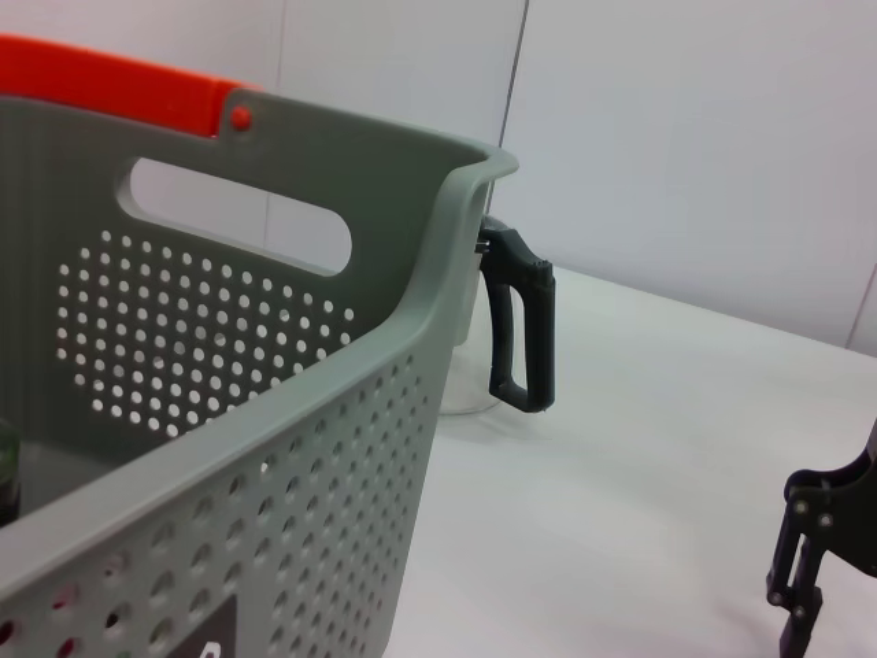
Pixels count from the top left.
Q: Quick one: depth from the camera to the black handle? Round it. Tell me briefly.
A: I'd estimate 19 inches.
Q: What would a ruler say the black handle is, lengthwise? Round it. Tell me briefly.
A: About 4 inches.
